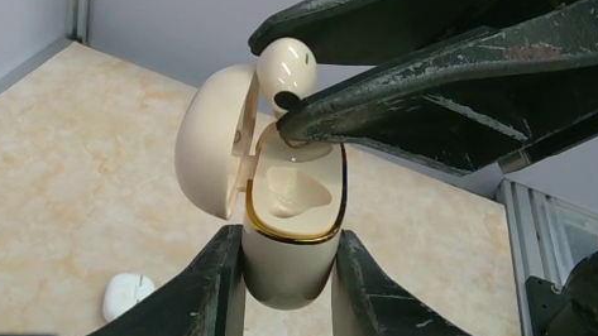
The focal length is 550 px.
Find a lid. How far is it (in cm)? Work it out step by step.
Location: (215, 135)
Edge pixels: (205, 211), (223, 69)
Span in the image = sqrt((223 - 205)**2 + (211 - 69)**2) = 143 px
True span ~ 3.4 cm
Distance = focal length * true span / span in the image = 550 * 3.4 / 143 = 13.1 cm
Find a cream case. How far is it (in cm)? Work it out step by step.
Location: (290, 178)
Edge pixels: (228, 68), (307, 303)
Span in the image = sqrt((307 - 228)**2 + (303 - 68)**2) = 248 px
True span ~ 5.9 cm
Distance = focal length * true span / span in the image = 550 * 5.9 / 248 = 13.1 cm
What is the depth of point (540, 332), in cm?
63.0
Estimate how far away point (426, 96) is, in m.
0.140
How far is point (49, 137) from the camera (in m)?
0.665
